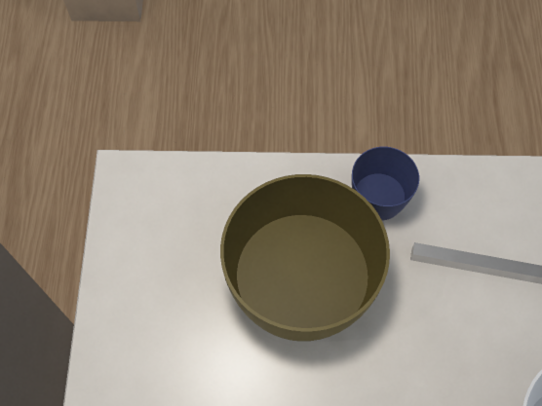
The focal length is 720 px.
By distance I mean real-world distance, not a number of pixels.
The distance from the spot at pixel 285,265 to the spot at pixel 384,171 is 6.9 inches.
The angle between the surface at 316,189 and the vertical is 5°.
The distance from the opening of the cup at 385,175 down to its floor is 2.1 inches.
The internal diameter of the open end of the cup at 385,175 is 3.0 inches.
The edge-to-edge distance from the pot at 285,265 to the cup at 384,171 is 0.4 inches.
